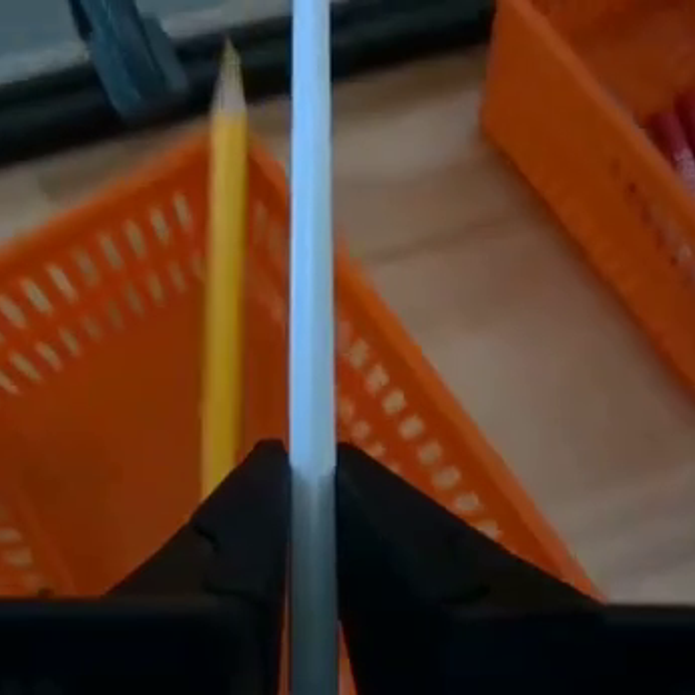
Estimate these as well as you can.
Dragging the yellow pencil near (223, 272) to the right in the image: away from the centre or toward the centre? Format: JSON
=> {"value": "toward the centre"}
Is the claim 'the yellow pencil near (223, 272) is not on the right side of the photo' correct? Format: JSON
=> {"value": "yes"}
